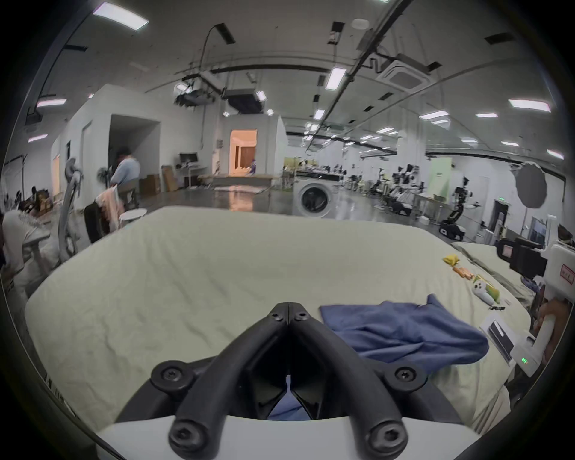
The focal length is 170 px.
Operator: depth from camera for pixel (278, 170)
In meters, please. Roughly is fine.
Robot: ~6.97 m.
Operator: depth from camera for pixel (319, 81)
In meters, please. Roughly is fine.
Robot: ~5.61 m.
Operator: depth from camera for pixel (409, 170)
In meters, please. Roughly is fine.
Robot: ~3.90 m.
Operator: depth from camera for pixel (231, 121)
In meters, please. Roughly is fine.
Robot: ~5.80 m.
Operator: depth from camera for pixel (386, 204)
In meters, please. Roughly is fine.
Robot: ~5.19 m.
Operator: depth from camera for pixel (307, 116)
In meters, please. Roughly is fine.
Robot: ~7.49 m.
